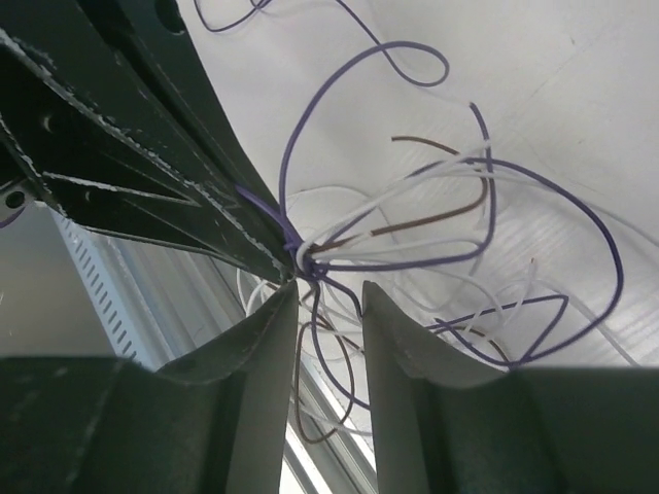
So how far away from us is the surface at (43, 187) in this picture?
0.127 m
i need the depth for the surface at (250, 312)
0.289 m
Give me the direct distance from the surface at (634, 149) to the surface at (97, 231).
0.233 m
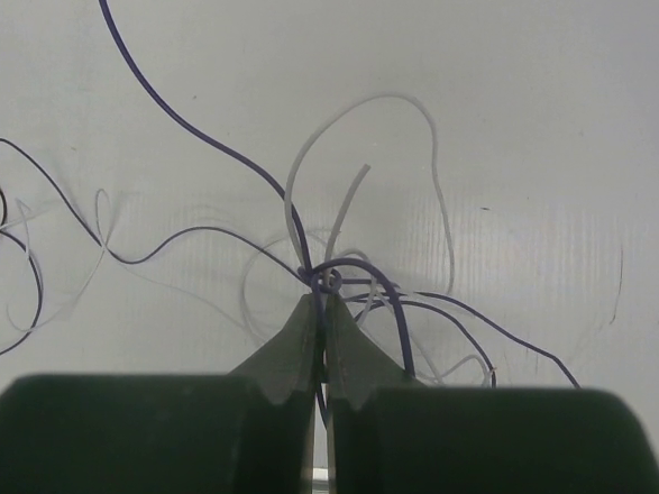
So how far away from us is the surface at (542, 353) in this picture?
0.300 m
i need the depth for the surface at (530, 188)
0.305 m
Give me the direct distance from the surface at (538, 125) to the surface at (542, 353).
0.157 m
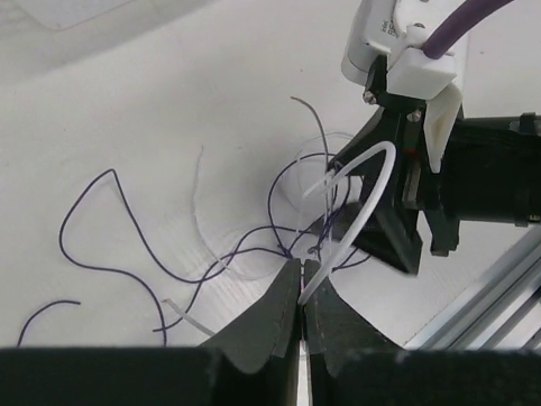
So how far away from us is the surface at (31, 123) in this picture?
0.352 m
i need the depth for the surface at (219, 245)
0.359 m
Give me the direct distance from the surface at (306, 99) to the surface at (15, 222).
0.259 m
